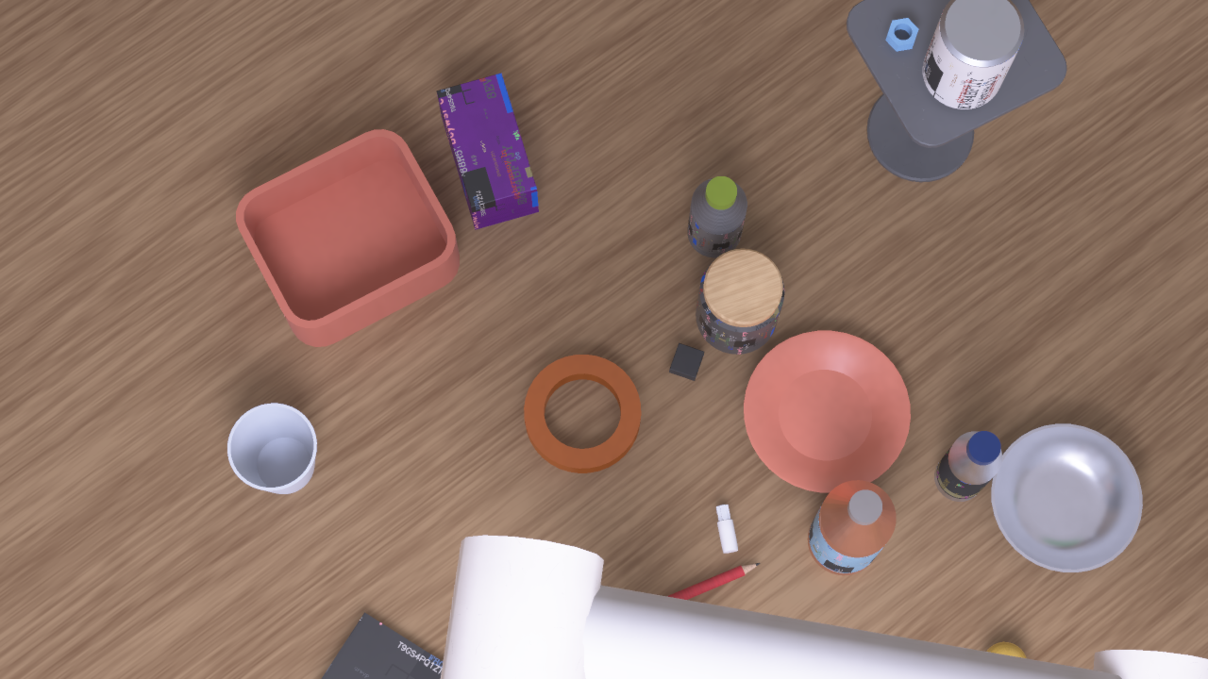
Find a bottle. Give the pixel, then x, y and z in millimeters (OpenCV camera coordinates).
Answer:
(968, 465), at (340, 117, 1978)

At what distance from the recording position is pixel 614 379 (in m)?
2.096

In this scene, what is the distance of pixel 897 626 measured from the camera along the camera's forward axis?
2058 millimetres

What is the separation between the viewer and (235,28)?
2.217m

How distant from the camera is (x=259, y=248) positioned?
215.1 cm

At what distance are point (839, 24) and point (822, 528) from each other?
57.1 cm

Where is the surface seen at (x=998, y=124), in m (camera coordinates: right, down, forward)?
(0.407, -0.223, 2.193)

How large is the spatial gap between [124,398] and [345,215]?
0.944ft

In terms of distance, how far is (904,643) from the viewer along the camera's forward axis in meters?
1.473

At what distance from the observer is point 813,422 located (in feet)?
6.909

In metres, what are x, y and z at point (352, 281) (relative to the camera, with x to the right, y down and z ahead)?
(-0.254, -0.059, 2.143)

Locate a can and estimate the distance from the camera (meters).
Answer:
[972, 51], 1.847 meters

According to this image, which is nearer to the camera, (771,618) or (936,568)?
(771,618)

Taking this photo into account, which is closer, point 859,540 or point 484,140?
point 859,540

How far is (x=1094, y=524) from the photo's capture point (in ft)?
6.824

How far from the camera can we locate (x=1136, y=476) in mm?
2059

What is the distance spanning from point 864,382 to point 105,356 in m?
0.760

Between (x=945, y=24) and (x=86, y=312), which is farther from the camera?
(x=86, y=312)

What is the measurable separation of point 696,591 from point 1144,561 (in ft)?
1.442
